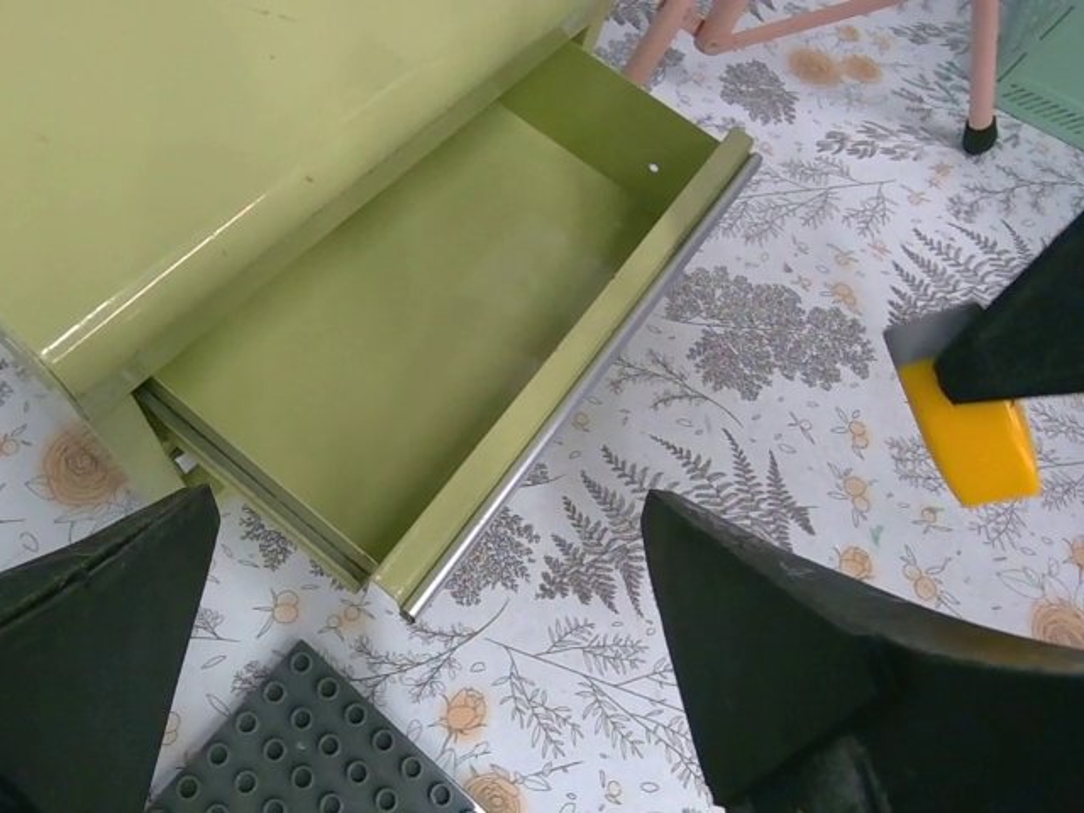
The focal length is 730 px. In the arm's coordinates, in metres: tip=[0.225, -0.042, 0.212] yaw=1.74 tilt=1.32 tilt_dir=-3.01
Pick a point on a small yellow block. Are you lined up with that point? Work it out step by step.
Small yellow block: at (974, 432)
Spot straight below the gripper: (400, 579)
Error right in the picture ~ 0.135 m
Error up in the picture ~ 0.024 m
Picture right, in the arm's axes = (cos(yaw), sin(yaw)) = (cos(1.74), sin(1.74)) = (-0.168, 0.986)
Picture up, in the arm's axes = (-sin(yaw), cos(yaw)) = (-0.986, -0.168)
Move = error right * picture right + error up * picture up = 0.135 * (-0.168, 0.986) + 0.024 * (-0.986, -0.168) = (-0.046, 0.129) m
Target = tip + move = (0.225, -0.042) + (-0.046, 0.129) = (0.179, 0.087) m
Distance to move = sqrt((-0.046)**2 + 0.129**2) = 0.137 m
Lined up (within 0.02 m)? 0.137 >= 0.02, so no
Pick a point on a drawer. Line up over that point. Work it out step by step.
Drawer: at (371, 398)
Spot straight below the gripper: (400, 579)
Error right in the picture ~ -0.009 m
Error up in the picture ~ 0.084 m
Picture right, in the arm's axes = (cos(yaw), sin(yaw)) = (cos(1.74), sin(1.74)) = (-0.168, 0.986)
Picture up, in the arm's axes = (-sin(yaw), cos(yaw)) = (-0.986, -0.168)
Move = error right * picture right + error up * picture up = -0.009 * (-0.168, 0.986) + 0.084 * (-0.986, -0.168) = (-0.081, -0.023) m
Target = tip + move = (0.225, -0.042) + (-0.081, -0.023) = (0.144, -0.065) m
Distance to move = sqrt((-0.081)**2 + (-0.023)**2) = 0.084 m
Lined up to begin with (within 0.02 m)? 0.084 >= 0.02, so no
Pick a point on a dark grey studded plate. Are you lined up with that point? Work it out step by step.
Dark grey studded plate: at (305, 752)
Spot straight below the gripper: (400, 579)
Error right in the picture ~ -0.029 m
Error up in the picture ~ -0.046 m
Picture right, in the arm's axes = (cos(yaw), sin(yaw)) = (cos(1.74), sin(1.74)) = (-0.168, 0.986)
Picture up, in the arm's axes = (-sin(yaw), cos(yaw)) = (-0.986, -0.168)
Move = error right * picture right + error up * picture up = -0.029 * (-0.168, 0.986) + (-0.046) * (-0.986, -0.168) = (0.050, -0.021) m
Target = tip + move = (0.225, -0.042) + (0.050, -0.021) = (0.275, -0.063) m
Distance to move = sqrt(0.050**2 + (-0.021)**2) = 0.054 m
Lined up (within 0.02 m)? 0.054 >= 0.02, so no
